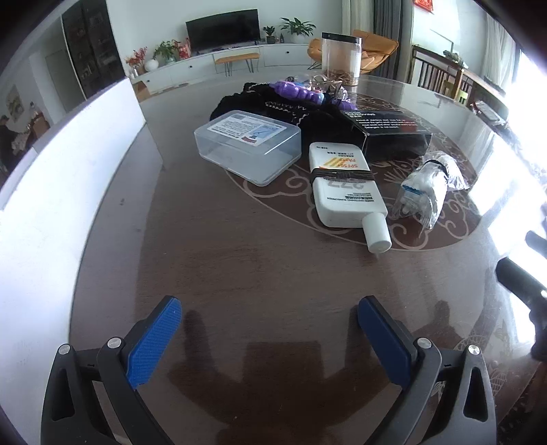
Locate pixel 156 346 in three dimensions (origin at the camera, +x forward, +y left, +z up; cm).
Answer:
(7.7, 5.1, -5.0)

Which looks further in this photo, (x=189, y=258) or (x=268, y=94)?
(x=268, y=94)

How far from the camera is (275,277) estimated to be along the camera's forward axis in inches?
5.14

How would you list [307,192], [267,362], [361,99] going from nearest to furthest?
[267,362], [307,192], [361,99]

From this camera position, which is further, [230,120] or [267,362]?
[230,120]

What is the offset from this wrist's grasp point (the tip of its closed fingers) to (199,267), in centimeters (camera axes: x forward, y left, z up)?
(0.7, 4.6, 1.4)

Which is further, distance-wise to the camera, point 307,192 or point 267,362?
point 307,192

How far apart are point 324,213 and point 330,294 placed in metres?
0.05

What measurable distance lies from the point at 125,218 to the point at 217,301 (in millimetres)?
129

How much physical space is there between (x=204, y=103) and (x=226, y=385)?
396 millimetres

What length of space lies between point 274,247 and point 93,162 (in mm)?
230

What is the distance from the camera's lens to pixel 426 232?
5.45 inches

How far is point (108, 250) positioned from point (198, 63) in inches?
114.30

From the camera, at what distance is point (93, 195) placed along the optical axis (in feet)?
0.57

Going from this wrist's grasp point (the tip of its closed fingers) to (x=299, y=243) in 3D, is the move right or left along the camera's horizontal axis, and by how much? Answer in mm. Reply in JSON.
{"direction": "right", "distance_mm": 22}

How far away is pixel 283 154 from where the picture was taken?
0.17m

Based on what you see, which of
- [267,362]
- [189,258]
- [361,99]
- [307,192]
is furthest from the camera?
[361,99]

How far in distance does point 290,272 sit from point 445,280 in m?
0.12

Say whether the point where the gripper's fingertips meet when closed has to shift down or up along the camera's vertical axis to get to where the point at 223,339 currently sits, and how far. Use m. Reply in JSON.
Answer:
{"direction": "down", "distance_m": 0.025}

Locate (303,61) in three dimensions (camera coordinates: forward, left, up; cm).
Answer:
(196.4, -45.0, 224.1)

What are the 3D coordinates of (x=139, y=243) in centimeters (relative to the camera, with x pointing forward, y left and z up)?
(15.3, 10.7, -0.5)

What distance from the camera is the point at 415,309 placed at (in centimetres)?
10.8

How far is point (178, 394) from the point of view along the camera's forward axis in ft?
0.30

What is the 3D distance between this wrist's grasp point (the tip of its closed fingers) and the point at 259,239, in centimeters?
3.7

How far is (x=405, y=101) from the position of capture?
306 mm

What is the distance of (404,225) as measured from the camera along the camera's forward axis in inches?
5.65

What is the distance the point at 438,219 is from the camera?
0.14 metres
